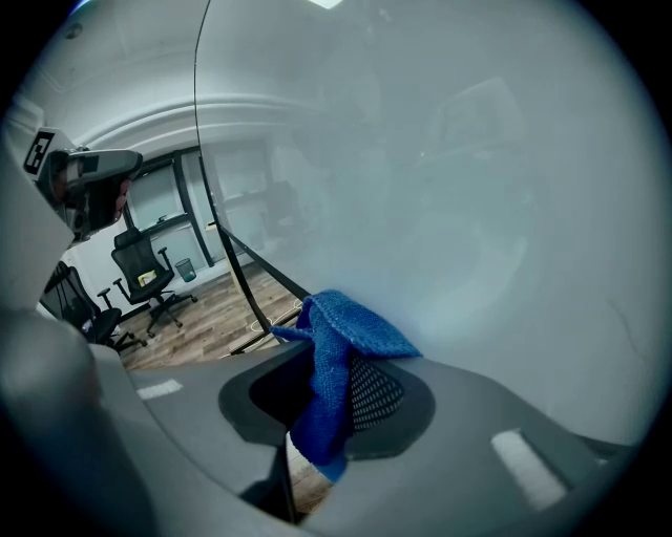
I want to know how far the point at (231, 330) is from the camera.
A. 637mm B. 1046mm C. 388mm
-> B
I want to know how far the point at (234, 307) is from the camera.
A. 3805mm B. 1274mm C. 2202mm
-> B
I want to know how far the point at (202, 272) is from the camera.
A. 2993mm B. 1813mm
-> B
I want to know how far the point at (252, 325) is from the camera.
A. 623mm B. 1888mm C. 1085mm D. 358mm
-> C
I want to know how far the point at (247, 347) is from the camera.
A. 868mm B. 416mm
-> A
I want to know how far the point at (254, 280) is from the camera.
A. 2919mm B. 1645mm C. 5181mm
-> B
